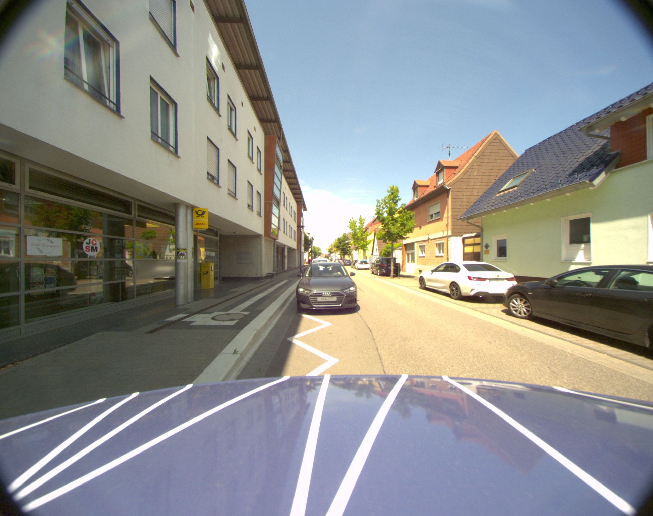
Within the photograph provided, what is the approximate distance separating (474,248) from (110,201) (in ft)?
61.2

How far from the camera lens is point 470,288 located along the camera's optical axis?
7.73 metres

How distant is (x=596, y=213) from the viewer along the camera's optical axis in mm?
8083

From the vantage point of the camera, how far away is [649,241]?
22.3 feet

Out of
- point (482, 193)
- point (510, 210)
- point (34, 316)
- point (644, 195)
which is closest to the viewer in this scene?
point (34, 316)

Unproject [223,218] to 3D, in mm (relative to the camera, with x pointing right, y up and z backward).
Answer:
(-4224, 1712, -9319)

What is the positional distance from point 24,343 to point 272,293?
695cm

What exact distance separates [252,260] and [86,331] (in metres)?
10.6

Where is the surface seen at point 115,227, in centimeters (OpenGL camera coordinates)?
(-639, 98, -689)

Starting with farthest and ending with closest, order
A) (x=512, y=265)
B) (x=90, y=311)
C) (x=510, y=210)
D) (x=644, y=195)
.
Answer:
(x=512, y=265) > (x=510, y=210) > (x=644, y=195) > (x=90, y=311)

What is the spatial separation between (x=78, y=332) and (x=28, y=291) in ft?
3.59

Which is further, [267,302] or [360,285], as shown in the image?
[360,285]

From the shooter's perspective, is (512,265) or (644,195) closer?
(644,195)

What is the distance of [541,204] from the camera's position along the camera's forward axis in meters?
10.1

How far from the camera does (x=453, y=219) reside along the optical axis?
1683 centimetres

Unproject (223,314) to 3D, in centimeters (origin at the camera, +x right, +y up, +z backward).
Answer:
(-287, -148, -628)

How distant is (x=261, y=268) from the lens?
50.3 feet

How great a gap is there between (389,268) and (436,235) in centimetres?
464

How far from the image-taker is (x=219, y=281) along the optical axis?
15.1 m

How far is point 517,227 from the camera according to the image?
37.0ft

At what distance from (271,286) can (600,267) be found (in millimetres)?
13550

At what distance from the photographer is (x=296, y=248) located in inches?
1385

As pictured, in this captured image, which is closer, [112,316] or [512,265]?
[112,316]
